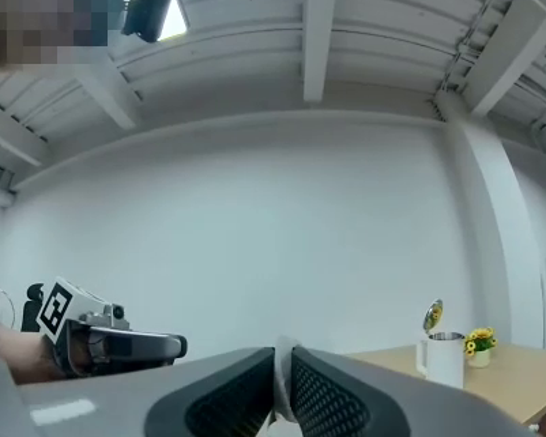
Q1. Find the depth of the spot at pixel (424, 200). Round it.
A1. The spot at pixel (424, 200) sits about 1.5 m away.

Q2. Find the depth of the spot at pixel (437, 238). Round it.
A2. The spot at pixel (437, 238) sits about 1.3 m away.

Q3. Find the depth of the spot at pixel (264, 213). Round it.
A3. The spot at pixel (264, 213) sits about 1.6 m away.

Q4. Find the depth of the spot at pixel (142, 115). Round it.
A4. The spot at pixel (142, 115) sits about 2.0 m away.

